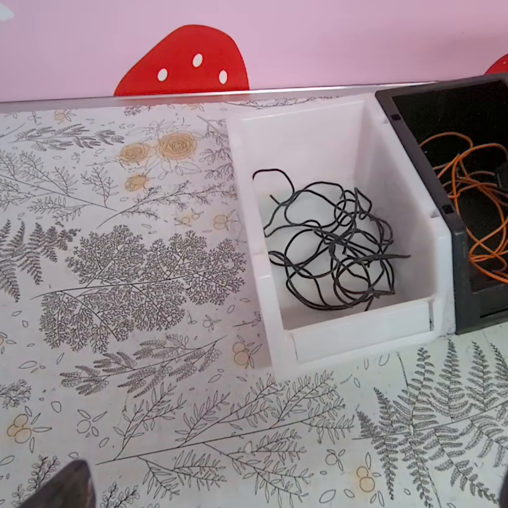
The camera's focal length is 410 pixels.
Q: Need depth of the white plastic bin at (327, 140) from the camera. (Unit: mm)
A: 344 millimeters
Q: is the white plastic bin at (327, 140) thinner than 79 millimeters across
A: no
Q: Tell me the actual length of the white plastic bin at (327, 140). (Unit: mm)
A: 183 millimeters
